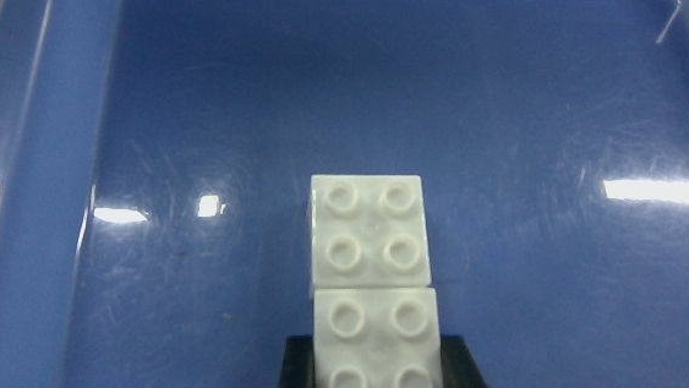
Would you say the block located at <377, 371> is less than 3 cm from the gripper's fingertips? Yes
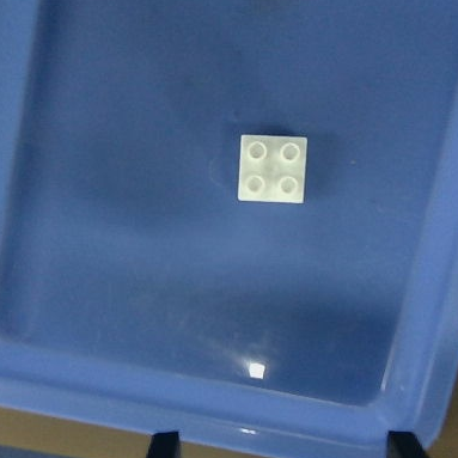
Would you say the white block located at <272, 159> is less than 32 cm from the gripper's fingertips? Yes
